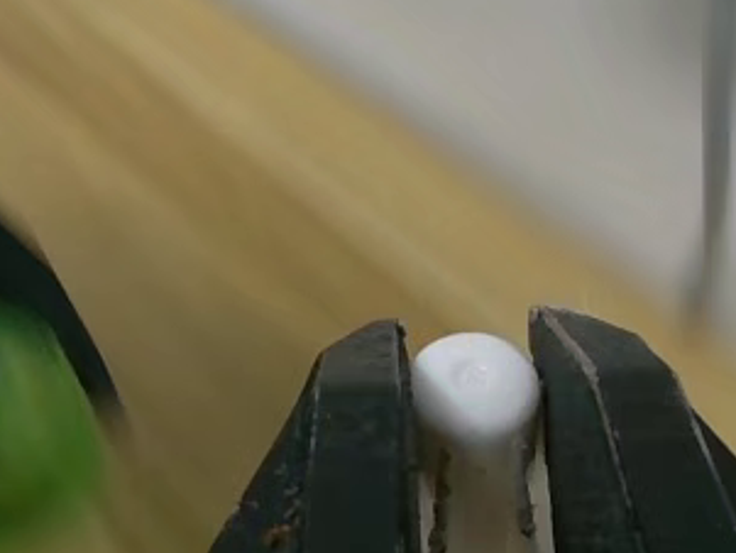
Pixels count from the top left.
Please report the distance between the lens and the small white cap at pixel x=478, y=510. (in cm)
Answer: About 9.2 centimeters
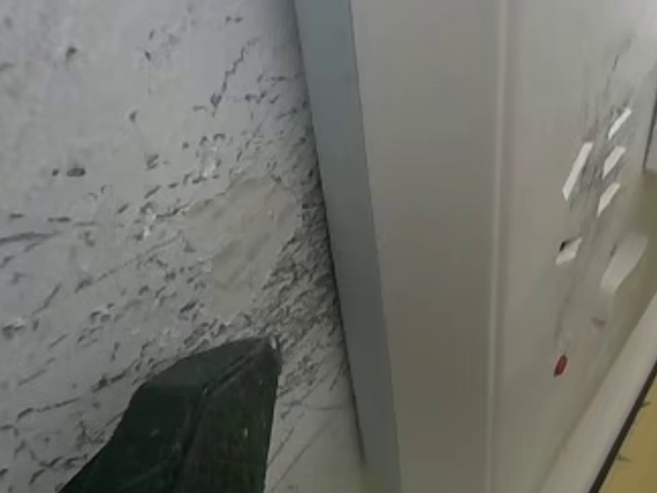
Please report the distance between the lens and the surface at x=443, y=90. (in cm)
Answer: About 8.7 centimeters
